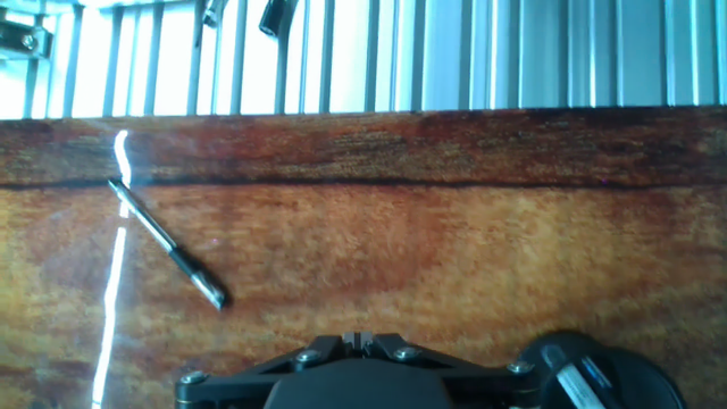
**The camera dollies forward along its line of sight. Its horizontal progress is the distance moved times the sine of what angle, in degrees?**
10

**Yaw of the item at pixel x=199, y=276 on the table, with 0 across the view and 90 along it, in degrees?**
44

